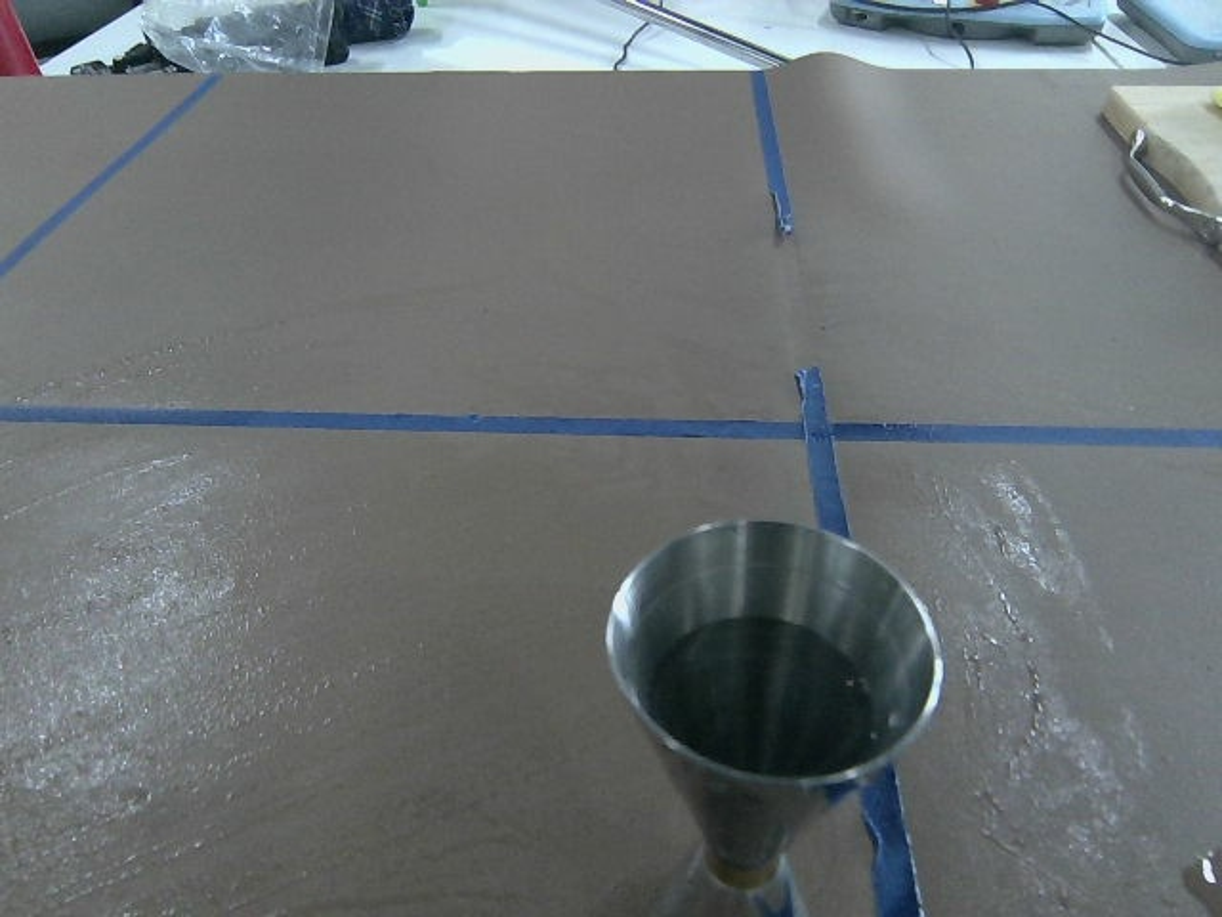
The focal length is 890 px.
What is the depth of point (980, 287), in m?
0.417
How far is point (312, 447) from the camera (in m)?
0.345
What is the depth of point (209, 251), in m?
0.465
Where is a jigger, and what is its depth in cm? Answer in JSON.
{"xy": [778, 660], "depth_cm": 15.2}
